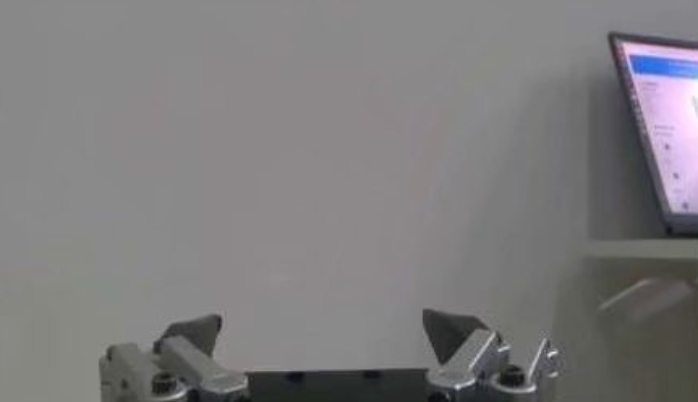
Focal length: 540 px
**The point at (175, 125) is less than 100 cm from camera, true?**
Yes

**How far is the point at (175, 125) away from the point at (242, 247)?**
Around 14.8 cm

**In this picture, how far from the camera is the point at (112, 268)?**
Around 53.4 cm

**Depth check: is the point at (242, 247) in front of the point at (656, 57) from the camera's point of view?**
Yes

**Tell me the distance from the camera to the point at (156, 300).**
Around 54.3 cm

